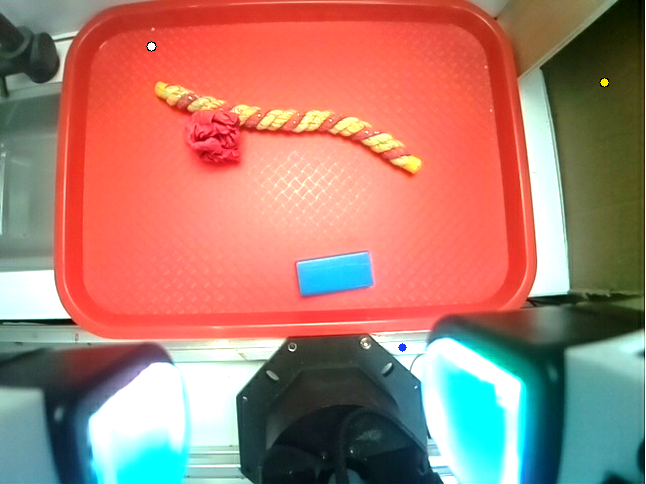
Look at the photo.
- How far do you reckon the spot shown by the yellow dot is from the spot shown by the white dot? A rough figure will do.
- 39 centimetres.
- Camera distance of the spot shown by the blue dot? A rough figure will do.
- 29 centimetres.
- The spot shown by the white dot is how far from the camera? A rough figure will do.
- 29 centimetres.
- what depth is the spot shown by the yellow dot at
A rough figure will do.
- 24 centimetres.
